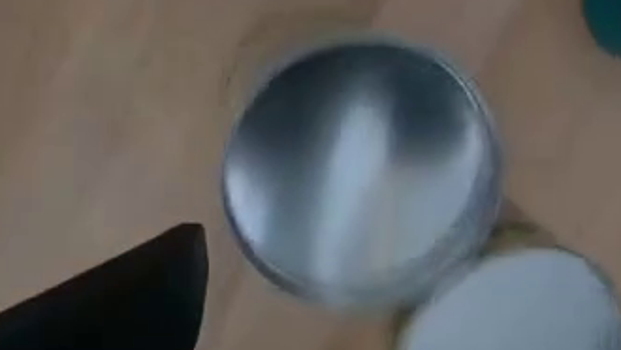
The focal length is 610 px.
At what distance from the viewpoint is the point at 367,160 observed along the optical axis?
0.146 meters

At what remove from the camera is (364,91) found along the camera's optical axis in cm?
13.9

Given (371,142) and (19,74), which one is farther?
(19,74)

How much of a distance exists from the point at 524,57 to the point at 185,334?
0.188 metres

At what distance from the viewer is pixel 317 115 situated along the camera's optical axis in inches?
5.56

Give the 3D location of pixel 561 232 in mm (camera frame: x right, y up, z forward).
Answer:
(113, -26, 264)

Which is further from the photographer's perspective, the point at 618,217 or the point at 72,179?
the point at 618,217

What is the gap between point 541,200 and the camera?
0.257m

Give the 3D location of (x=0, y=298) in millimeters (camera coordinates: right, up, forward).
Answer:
(-113, -45, 240)

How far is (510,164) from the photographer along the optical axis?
250mm

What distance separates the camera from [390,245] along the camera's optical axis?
0.153 metres

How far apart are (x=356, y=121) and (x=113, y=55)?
11.4 cm

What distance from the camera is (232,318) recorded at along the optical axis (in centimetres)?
25.4

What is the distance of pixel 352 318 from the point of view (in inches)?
10.29

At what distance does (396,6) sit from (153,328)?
6.68 inches

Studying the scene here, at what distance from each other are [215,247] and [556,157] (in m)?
0.146

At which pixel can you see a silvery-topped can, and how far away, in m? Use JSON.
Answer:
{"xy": [360, 170], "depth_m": 0.146}
